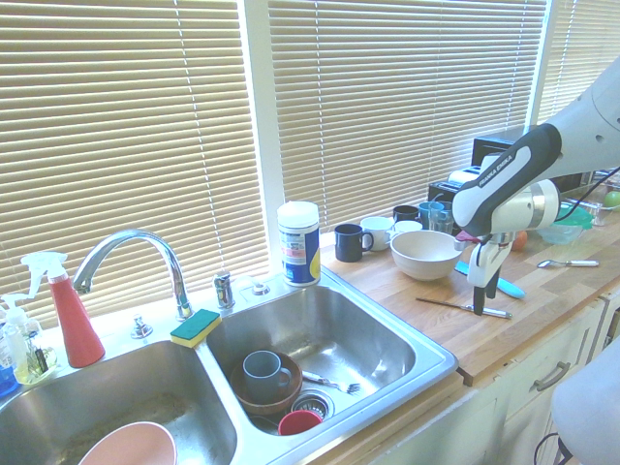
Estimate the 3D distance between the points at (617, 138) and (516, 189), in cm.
13.8
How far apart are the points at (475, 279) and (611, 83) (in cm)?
42.6
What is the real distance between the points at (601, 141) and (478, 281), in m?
0.36
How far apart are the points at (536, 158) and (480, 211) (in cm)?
13.7
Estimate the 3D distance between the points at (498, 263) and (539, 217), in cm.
18.8
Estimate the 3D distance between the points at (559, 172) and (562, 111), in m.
0.08
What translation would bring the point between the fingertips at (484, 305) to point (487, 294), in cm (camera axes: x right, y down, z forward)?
2.0, -2.0, 2.9
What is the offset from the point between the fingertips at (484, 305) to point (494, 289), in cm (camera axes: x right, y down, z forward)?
2.9, -3.6, 1.4
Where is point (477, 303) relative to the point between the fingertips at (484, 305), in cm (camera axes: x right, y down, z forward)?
-3.8, -1.3, -4.7
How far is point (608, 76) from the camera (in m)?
0.43
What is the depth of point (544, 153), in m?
0.51
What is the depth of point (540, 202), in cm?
64.7
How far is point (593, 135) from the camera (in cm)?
46.5
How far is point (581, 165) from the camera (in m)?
0.50
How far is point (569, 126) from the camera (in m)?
0.49
